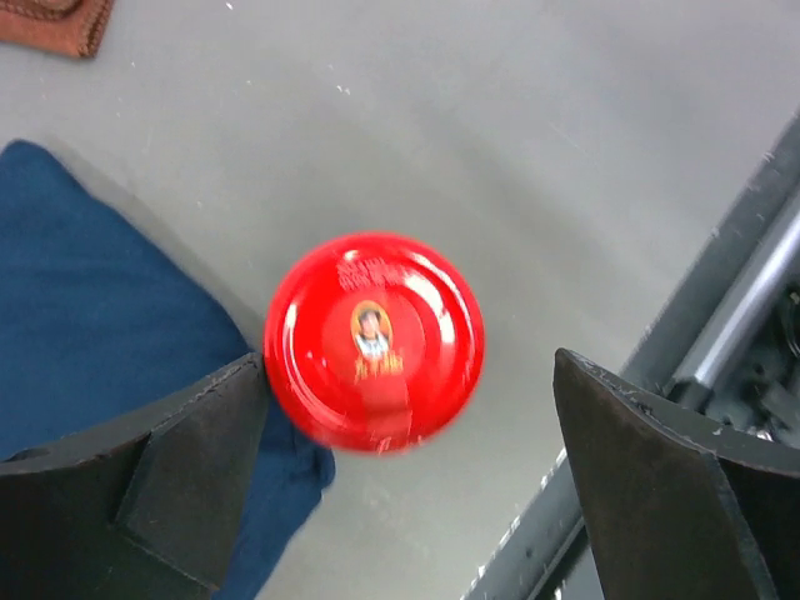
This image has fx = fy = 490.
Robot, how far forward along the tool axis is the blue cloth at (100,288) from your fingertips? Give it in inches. Close to 2.9 in.
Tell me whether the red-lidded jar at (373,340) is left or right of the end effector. Left, I think.
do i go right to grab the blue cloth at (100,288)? No
